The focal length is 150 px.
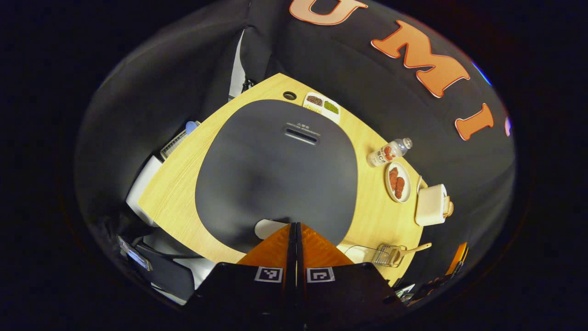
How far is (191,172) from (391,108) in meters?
0.78

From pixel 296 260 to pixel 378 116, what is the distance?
2.350ft

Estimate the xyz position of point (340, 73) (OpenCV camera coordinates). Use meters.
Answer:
(0.204, -0.469, 0.494)

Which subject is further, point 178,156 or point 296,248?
point 178,156

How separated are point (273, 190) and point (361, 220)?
1.264ft

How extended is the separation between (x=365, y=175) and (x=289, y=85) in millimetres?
551

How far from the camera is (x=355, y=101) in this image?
0.58 meters

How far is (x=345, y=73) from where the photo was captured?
47.9cm

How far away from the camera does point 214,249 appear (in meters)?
0.27

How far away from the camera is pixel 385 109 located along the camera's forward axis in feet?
1.68

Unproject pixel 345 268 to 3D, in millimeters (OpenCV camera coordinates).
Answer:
(30, 66, 62)

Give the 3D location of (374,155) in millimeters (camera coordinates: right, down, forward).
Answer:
(298, -55, 487)

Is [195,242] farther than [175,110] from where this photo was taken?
No

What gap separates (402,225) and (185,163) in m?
0.84

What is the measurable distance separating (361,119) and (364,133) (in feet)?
0.34

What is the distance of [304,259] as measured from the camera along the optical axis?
8.2 centimetres

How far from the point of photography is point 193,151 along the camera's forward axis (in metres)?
0.35

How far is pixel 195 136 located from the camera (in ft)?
1.20

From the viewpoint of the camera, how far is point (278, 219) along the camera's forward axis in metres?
0.15

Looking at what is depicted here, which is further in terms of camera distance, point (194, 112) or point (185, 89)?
point (194, 112)

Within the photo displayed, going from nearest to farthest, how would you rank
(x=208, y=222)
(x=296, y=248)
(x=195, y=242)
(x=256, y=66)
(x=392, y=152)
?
(x=296, y=248), (x=208, y=222), (x=195, y=242), (x=392, y=152), (x=256, y=66)

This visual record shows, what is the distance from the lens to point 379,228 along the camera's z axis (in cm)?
42.0

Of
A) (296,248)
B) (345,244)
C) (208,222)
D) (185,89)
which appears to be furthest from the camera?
(185,89)
